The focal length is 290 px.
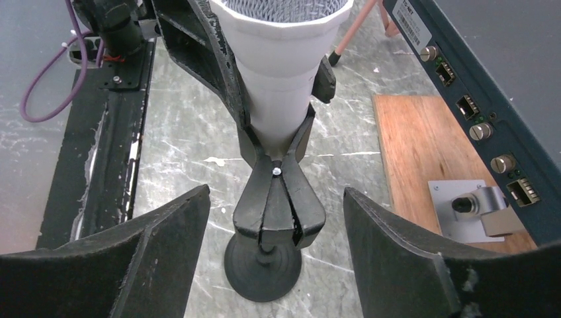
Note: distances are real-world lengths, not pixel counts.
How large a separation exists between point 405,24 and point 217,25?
0.169 metres

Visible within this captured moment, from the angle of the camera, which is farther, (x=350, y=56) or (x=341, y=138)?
(x=350, y=56)

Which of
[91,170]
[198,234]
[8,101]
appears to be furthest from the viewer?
[8,101]

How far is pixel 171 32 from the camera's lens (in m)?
0.164

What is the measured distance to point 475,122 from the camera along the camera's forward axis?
0.620 feet

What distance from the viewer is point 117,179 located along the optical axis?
0.443 metres

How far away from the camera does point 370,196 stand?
465mm

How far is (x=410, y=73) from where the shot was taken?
0.576m

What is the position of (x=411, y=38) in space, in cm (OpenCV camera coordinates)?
(10.2, -9.7, 23.1)

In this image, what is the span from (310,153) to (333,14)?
400 mm

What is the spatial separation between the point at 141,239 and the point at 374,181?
43.6 centimetres

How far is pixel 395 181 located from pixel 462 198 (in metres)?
0.096

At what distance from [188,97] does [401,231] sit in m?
0.494

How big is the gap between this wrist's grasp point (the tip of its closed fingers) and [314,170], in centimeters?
33.0

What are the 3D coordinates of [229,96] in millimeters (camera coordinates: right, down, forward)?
(-27, -30, 140)

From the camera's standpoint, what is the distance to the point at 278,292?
1.262 feet

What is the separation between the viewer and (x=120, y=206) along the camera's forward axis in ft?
1.401

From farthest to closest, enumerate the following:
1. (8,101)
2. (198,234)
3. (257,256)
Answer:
(8,101) → (257,256) → (198,234)

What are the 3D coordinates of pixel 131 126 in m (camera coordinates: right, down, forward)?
(-0.259, -0.053, 0.482)

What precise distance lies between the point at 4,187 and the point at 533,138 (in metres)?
0.618

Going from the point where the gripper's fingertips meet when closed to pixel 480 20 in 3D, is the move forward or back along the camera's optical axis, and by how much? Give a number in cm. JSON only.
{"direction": "forward", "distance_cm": 4.2}

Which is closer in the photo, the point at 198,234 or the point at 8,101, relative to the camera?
the point at 198,234

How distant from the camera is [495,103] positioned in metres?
0.173

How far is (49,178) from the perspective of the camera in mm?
432

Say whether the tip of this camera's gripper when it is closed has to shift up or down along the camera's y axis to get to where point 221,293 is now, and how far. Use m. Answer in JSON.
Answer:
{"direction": "down", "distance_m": 0.166}

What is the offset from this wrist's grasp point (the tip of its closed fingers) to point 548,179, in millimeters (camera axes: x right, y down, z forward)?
(148, -7, 5)

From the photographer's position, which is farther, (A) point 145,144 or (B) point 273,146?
(A) point 145,144
